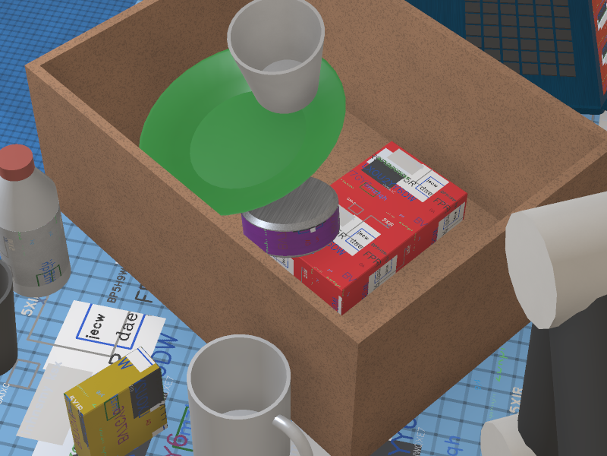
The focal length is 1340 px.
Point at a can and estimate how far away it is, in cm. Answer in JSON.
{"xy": [295, 221], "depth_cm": 112.6}
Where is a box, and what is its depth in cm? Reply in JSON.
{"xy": [117, 406], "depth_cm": 102.5}
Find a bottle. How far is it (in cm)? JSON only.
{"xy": [31, 226], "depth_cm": 111.5}
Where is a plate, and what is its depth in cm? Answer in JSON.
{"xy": [240, 136], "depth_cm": 120.3}
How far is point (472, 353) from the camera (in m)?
1.113
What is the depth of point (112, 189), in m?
1.130
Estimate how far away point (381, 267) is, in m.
1.173
